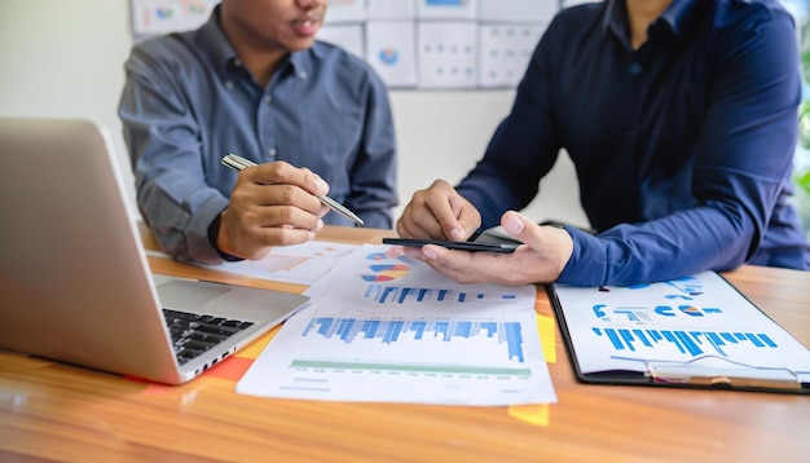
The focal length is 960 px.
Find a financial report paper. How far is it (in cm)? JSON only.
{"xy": [405, 340], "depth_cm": 76.1}
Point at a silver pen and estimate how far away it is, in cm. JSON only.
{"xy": [324, 198], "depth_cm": 86.5}
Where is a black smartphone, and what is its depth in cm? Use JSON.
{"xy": [454, 245], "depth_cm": 83.3}
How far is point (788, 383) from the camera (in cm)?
69.3
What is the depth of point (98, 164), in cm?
60.7
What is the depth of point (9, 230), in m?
0.665
